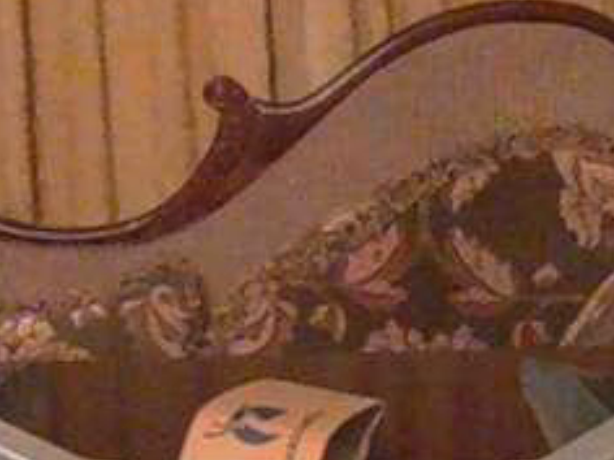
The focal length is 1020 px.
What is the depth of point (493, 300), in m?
1.49
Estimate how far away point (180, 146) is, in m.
2.38
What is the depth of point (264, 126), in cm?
183.8
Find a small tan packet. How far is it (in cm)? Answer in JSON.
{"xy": [264, 422], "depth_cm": 40.2}
